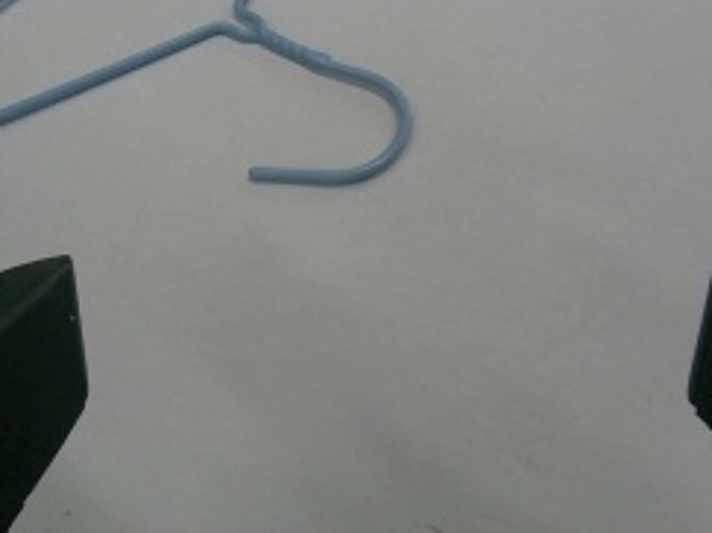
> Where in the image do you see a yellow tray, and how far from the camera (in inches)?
I can't see the yellow tray here.
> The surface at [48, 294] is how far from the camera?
The depth is 3.2 inches.
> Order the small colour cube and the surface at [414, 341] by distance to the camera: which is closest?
I can't spot any small colour cube.
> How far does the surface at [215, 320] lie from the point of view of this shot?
I'd say 7.6 inches.
